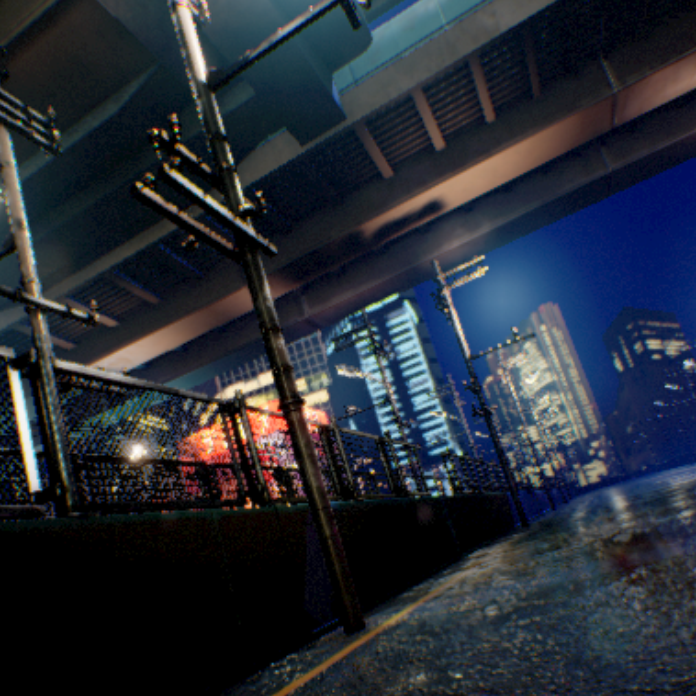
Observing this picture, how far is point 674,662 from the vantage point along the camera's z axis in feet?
6.46

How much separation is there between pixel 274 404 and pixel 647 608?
73545 mm

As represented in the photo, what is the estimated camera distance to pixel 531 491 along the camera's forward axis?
31.0m

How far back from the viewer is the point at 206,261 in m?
25.8

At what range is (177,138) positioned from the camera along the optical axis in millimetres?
5995

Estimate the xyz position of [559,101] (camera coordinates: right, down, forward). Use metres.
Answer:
(7.09, -8.08, 21.99)

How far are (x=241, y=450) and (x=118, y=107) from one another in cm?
1355

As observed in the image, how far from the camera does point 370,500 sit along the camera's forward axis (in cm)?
836

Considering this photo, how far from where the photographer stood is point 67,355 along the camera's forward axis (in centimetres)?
2827

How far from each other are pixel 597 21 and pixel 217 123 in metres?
18.1

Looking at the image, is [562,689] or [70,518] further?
[70,518]

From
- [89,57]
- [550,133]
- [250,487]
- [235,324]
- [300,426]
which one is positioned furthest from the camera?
[235,324]

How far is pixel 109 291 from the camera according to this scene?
25660 millimetres

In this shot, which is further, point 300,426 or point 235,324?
point 235,324

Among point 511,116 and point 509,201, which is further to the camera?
point 509,201

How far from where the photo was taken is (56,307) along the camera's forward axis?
793 cm

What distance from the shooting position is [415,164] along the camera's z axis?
2355 centimetres

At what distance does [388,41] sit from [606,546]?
18886 mm

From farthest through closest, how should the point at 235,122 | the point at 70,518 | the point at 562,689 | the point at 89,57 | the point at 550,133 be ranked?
the point at 550,133, the point at 235,122, the point at 89,57, the point at 70,518, the point at 562,689

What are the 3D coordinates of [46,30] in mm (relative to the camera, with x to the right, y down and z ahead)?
(-6870, -7041, 14330)

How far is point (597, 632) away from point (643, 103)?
23575 millimetres

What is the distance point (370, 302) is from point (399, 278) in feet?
7.41

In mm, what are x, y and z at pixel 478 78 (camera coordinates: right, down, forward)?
(4098, -8389, 20742)
